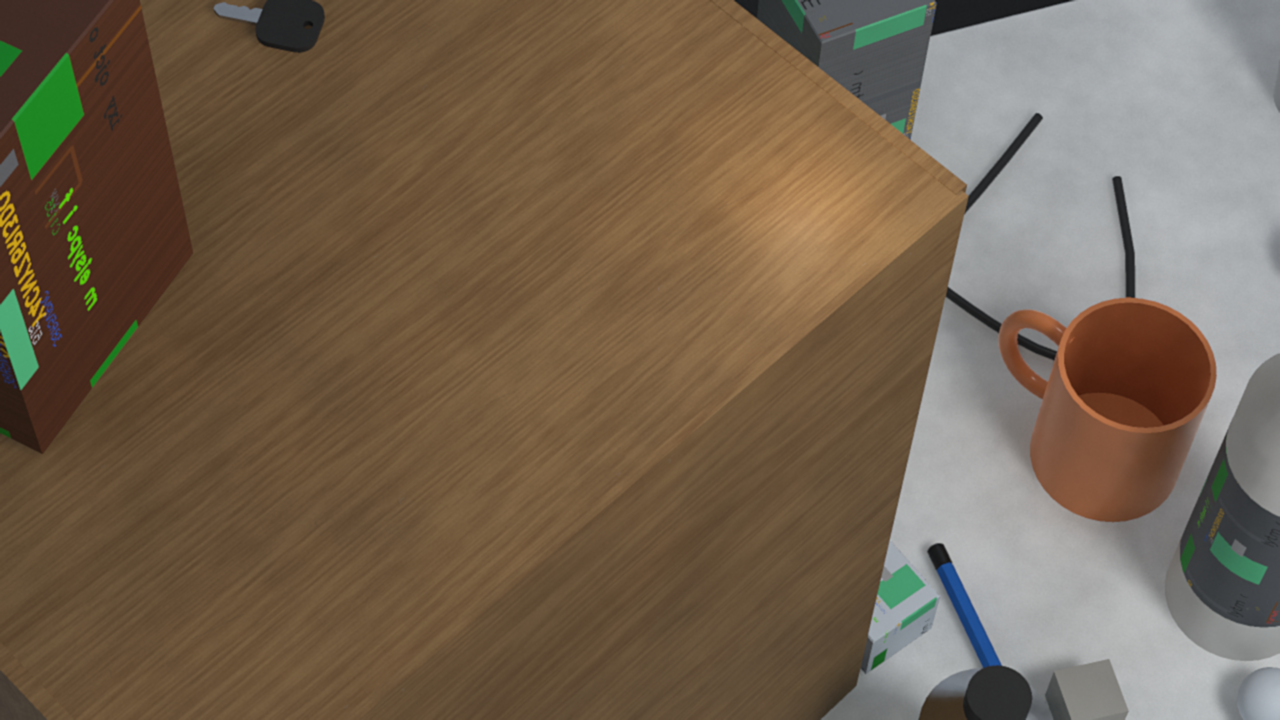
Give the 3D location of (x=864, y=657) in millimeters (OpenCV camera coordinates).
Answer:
(114, 151, 1345)

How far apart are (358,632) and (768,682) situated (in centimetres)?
37.5

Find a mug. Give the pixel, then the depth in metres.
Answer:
(1124, 385), 1.434 metres

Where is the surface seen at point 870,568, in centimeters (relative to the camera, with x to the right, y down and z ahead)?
(10.7, 9.6, 122.4)

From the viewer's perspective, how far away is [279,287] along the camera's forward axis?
95.4 centimetres

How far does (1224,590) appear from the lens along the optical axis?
1.316m

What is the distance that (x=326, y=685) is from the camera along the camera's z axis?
2.863ft

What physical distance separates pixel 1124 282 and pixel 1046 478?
0.145 metres

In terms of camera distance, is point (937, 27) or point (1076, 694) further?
point (937, 27)

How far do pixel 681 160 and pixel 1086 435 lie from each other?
0.431 metres

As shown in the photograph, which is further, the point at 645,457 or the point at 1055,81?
the point at 1055,81

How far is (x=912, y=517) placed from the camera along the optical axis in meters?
1.406

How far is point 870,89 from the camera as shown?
1.457 meters

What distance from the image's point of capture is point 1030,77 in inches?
61.49

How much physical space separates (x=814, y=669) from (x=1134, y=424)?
0.273 meters

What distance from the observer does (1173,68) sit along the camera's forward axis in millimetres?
1568

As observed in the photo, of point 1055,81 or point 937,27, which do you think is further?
point 937,27

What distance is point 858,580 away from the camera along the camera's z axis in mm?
1222
